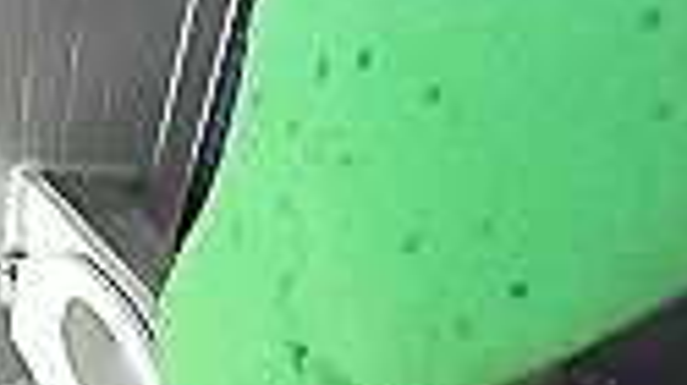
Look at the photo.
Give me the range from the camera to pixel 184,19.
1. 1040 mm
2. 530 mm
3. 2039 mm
1. 1040 mm
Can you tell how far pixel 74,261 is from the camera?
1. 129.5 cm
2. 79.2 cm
2. 79.2 cm
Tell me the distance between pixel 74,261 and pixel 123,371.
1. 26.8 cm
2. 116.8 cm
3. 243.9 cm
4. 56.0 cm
1. 26.8 cm
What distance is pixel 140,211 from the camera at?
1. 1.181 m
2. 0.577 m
1. 1.181 m
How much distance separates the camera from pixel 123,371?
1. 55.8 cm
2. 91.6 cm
2. 91.6 cm
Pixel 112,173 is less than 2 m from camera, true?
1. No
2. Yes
2. Yes
